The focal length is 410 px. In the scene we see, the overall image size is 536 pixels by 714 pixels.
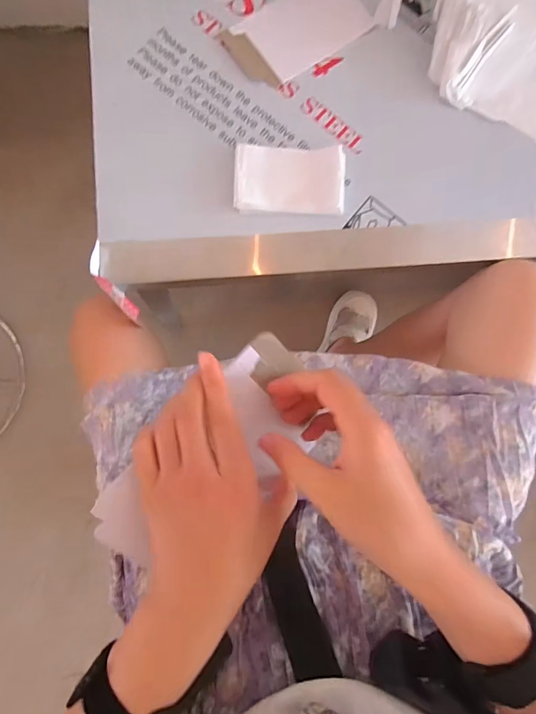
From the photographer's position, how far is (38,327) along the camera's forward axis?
3.727ft

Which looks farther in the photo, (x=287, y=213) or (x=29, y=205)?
(x=29, y=205)

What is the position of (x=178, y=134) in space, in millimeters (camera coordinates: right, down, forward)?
(-111, -276, 496)

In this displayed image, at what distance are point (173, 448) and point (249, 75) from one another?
1.627 feet

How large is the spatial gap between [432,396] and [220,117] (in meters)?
0.419

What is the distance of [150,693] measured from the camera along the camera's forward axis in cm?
23.0

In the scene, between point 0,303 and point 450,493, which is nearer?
point 450,493

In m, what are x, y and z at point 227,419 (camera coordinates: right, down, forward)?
(-0.025, 0.040, 0.257)

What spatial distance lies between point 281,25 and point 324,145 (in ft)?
0.581

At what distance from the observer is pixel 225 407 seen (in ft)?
0.850

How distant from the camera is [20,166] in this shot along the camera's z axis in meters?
1.029

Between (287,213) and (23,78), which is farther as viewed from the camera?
(23,78)

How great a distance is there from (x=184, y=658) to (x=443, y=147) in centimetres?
61.3

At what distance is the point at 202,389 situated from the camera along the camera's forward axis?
26.3 cm

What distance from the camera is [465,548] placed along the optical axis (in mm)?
354

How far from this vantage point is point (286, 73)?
519 millimetres

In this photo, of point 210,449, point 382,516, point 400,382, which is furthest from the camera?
point 400,382

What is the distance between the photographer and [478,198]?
535 millimetres

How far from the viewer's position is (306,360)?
0.499m

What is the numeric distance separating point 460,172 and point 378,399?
0.334 m

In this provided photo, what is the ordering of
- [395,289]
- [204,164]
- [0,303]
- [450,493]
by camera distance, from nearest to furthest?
[450,493] → [204,164] → [395,289] → [0,303]

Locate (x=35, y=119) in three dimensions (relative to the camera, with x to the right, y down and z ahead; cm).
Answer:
(-60.5, -62.0, 102.8)

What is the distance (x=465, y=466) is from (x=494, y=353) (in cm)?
16.2
